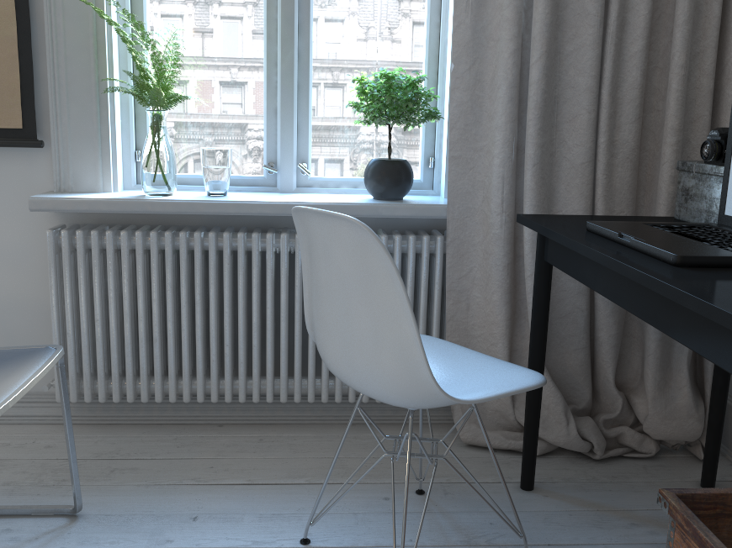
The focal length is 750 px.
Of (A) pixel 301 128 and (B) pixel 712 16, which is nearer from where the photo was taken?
(B) pixel 712 16

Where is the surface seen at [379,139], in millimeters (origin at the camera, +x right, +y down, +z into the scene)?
(43, -447, 2480)

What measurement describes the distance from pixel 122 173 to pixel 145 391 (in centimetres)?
70

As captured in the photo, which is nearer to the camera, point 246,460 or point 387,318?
point 387,318

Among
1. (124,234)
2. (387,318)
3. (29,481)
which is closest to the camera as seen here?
(387,318)

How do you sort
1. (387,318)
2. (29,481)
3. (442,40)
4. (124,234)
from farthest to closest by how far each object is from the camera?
(442,40)
(124,234)
(29,481)
(387,318)

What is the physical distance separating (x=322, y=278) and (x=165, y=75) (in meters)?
1.03

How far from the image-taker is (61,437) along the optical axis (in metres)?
2.32

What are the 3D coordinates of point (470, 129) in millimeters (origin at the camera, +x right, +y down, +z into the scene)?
(303, -420, 2160)

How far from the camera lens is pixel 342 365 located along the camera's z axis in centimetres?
156

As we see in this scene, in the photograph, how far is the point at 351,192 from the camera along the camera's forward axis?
2458mm

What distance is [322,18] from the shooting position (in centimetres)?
239

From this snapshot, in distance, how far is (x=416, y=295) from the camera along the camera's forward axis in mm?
2435

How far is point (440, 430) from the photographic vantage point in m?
2.45

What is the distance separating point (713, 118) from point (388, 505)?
146 cm

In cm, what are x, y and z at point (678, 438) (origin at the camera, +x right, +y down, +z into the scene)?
(94, 49, 224)

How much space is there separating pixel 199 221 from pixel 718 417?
1628mm

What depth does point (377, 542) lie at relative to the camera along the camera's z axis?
1792mm

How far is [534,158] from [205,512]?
1.30 metres

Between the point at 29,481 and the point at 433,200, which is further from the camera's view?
the point at 433,200

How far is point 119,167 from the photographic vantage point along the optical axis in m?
2.34

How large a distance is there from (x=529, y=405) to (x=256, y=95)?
130 centimetres

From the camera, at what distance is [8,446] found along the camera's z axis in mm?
2240
